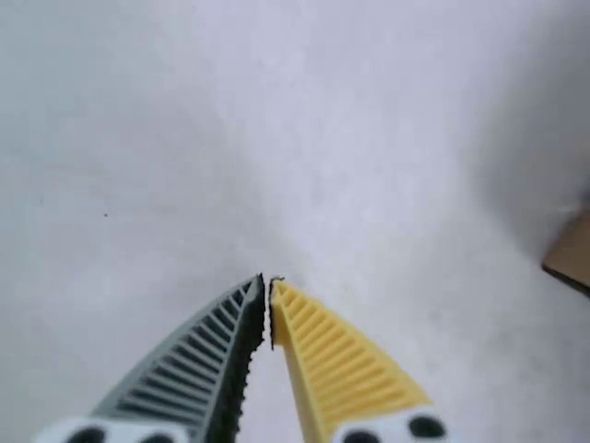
estimated depth of the box at (x=573, y=258) (cm) = 12.8
depth to point (x=443, y=404) (cm) = 13.9
sensor-to-point (x=278, y=273) distance (cm) = 13.2
point (x=351, y=247) distance from viewpoint (cm) = 13.0
d(point (x=407, y=183), the box at (x=573, y=258)) (cm) = 5.6
distance camera to point (x=237, y=116) (cm) = 12.4
